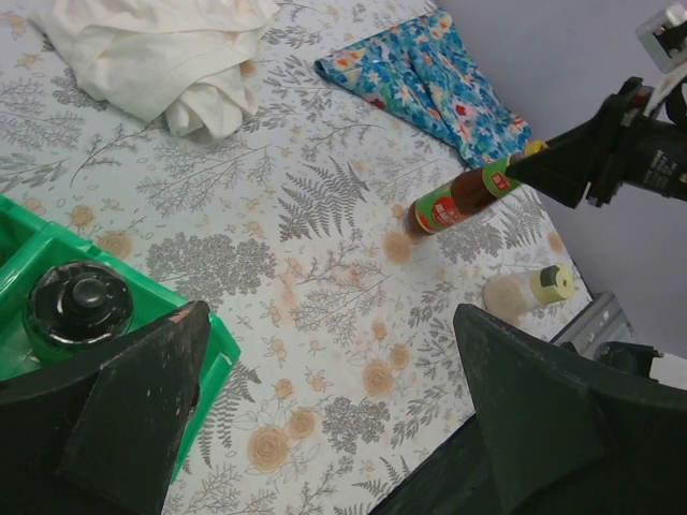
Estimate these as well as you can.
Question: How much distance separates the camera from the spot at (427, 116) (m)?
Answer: ~0.637 m.

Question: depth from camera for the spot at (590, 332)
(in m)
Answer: ~0.719 m.

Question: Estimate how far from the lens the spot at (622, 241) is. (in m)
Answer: ~0.734 m.

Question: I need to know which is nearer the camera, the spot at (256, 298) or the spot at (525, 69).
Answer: The spot at (256, 298).

